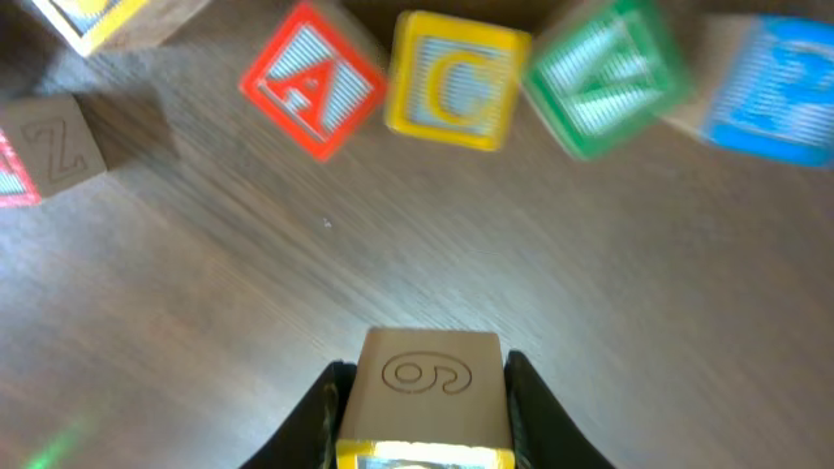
Input: Poking the green-bordered cube at column 606, row 80 so it moves toward the image's vertical centre line: left or right side?
a) left b) right
Output: b) right
Input: Counting objects from the left edge of the photo, would the small cube at column 50, row 155 be counted before the green-bordered cube at column 606, row 80?
a) no b) yes
Output: b) yes
Input: After a quarter turn to the left, which edge would the small cube at column 50, row 155 be closer to, the top or bottom?
a) bottom b) top
Output: a) bottom
